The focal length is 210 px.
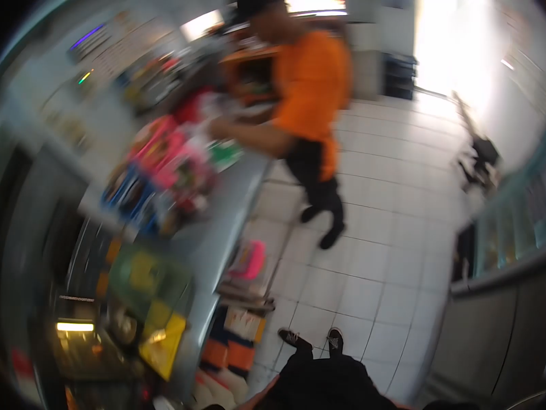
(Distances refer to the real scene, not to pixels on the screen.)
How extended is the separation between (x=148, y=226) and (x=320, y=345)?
138.3 cm

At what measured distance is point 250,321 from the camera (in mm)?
1280

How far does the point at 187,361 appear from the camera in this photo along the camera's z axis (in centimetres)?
65.7

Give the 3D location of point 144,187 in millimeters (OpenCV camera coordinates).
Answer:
(-680, -94, 956)

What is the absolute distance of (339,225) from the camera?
1.505m

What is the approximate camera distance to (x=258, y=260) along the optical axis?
4.765ft

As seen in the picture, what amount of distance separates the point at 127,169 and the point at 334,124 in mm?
987

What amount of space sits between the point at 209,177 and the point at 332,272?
44.54 inches

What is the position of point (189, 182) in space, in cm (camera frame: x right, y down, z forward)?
(-43.2, -11.7, 102.3)

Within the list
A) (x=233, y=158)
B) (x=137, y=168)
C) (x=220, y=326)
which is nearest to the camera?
(x=137, y=168)

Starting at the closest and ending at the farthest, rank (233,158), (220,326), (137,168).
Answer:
1. (137,168)
2. (233,158)
3. (220,326)

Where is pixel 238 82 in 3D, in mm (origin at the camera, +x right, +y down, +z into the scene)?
(-474, -1650, 2458)

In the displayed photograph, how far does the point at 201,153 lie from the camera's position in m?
1.174

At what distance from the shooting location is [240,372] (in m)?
1.079

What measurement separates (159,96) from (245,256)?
2.401 m

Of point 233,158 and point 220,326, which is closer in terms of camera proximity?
point 233,158

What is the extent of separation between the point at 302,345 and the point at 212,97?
156.3cm

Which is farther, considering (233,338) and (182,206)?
(233,338)

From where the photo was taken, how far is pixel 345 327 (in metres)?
1.254

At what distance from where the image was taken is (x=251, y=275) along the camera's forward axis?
4.554 feet

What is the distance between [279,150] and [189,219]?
0.652 meters

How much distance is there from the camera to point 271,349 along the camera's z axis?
1323 millimetres
